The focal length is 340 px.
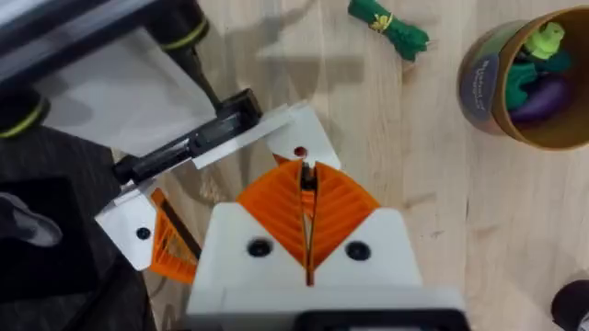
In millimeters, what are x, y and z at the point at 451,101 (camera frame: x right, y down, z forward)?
(193, -74, 423)

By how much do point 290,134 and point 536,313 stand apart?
53.7 centimetres

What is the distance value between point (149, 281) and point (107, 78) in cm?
39.7

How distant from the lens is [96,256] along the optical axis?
1.328 metres

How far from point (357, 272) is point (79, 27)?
4.58 inches

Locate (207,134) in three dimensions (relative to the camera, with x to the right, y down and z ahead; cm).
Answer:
(-5.8, -1.6, 21.6)

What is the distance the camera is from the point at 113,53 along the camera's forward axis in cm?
12.8

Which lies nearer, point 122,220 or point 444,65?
point 122,220

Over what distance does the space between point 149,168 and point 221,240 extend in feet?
0.377

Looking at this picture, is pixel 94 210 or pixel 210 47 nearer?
pixel 210 47

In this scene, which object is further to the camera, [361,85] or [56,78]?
[361,85]

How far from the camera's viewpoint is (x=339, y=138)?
0.424 meters

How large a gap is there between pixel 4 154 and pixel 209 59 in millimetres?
1250

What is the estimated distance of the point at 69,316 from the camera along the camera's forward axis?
4.570 feet

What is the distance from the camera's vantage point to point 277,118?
0.219 metres

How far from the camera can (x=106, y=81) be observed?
5.44 inches

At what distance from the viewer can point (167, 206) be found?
26.0 cm

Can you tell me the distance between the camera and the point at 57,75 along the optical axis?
0.121m

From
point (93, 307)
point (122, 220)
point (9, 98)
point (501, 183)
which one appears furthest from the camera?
point (501, 183)

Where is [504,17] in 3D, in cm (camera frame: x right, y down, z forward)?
(24.8, -17.1, 40.3)

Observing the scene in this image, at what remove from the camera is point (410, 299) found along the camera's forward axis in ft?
0.340

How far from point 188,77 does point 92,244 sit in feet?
4.611

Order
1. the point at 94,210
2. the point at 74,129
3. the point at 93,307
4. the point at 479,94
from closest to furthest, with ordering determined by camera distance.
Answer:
the point at 74,129, the point at 93,307, the point at 479,94, the point at 94,210
